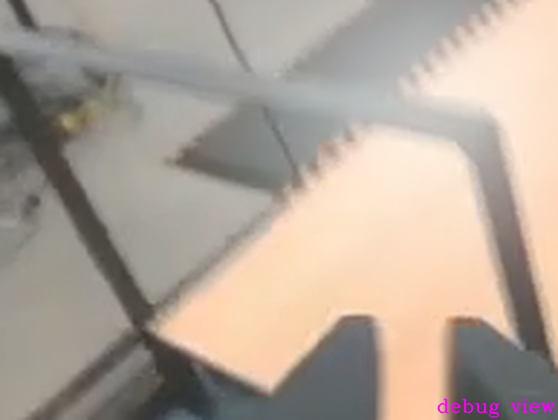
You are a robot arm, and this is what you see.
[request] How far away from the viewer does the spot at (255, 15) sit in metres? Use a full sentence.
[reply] From the look of it, the spot at (255, 15) is 2.87 m from the camera.
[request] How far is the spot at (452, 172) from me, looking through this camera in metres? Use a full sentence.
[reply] The depth of the spot at (452, 172) is 0.41 m.
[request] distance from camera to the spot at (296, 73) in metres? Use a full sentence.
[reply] From the look of it, the spot at (296, 73) is 2.45 m from the camera.
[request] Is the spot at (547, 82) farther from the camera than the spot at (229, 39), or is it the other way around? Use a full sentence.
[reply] Measured from the camera, the farther of the spot at (547, 82) and the spot at (229, 39) is the spot at (229, 39).
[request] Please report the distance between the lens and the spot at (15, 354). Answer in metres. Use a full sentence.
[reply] From the look of it, the spot at (15, 354) is 1.94 m from the camera.
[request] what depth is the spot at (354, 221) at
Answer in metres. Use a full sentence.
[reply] Measured from the camera, the spot at (354, 221) is 0.41 m away.
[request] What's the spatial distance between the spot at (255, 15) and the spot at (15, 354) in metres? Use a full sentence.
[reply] The distance from the spot at (255, 15) to the spot at (15, 354) is 1.36 m.
